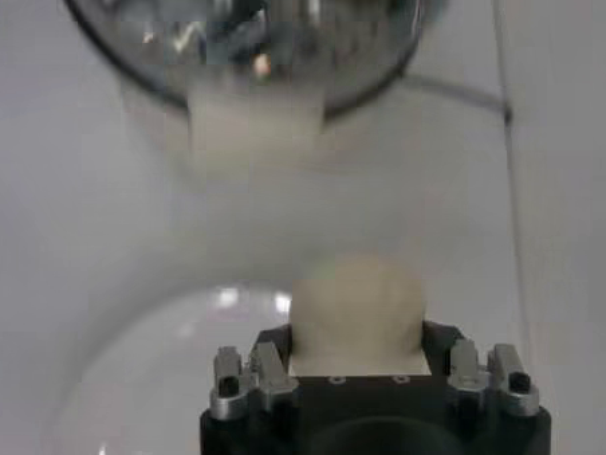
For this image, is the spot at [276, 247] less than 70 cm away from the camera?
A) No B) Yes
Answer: B
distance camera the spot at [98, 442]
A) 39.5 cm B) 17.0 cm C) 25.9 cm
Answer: A
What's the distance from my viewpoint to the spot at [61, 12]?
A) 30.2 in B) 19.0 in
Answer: B
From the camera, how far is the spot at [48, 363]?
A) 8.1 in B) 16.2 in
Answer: B
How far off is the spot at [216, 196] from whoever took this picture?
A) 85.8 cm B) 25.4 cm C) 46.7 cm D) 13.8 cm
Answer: C
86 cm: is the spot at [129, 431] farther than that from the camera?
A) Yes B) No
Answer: B
